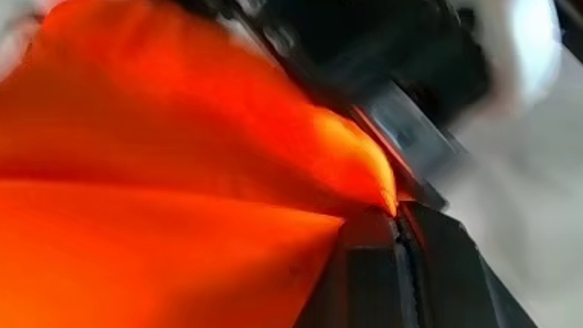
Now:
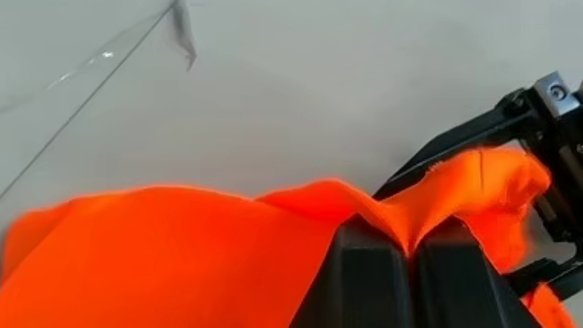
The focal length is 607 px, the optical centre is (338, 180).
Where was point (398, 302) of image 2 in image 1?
on the gripper
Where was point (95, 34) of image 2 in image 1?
out of view
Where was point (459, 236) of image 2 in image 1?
on the gripper
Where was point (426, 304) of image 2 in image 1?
on the gripper
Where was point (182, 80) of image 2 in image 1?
out of view
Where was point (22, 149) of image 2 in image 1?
out of view
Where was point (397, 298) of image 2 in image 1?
on the gripper
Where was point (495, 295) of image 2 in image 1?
on the gripper
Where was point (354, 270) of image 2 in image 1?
on the gripper
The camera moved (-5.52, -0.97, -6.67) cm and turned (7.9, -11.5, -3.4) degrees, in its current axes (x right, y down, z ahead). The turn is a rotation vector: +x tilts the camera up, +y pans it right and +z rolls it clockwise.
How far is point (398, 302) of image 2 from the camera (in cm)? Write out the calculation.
Same point in image 1: it moves with the camera, so can't triangulate
Depth by eye: about 6.9 cm
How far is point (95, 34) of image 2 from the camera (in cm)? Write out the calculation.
Same point in image 1: out of view, so can't triangulate
Depth by eye: about 26.3 cm
